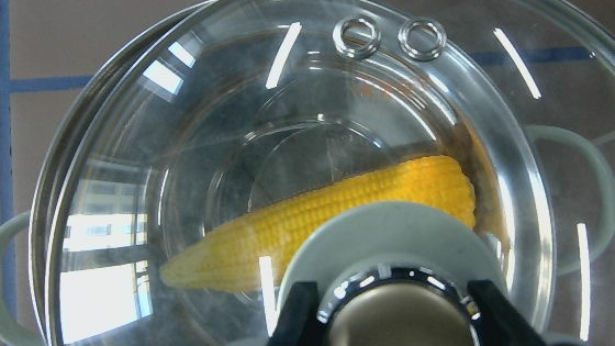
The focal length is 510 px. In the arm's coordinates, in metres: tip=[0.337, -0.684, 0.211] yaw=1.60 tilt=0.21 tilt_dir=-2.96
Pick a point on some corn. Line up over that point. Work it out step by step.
Corn: pixel (221, 261)
Going straight down, the gripper lands at: (392, 307)
Offset right in the picture: about -0.074 m
Offset up in the picture: about 0.004 m
Picture right, in the arm's axes = (cos(yaw), sin(yaw)) = (cos(1.60), sin(1.60)) = (-0.029, 1.000)
Picture up, in the arm's axes = (-sin(yaw), cos(yaw)) = (-1.000, -0.029)
Move = offset right * picture right + offset up * picture up = -0.074 * (-0.029, 1.000) + 0.004 * (-1.000, -0.029) = (-0.002, -0.074) m
Goal = tip + move = (0.337, -0.684) + (-0.002, -0.074) = (0.335, -0.758) m
Distance to move = sqrt((-0.002)^2 + (-0.074)^2) = 0.074 m
Lined up already (within 0.02 m)? 0.074 >= 0.02, so no
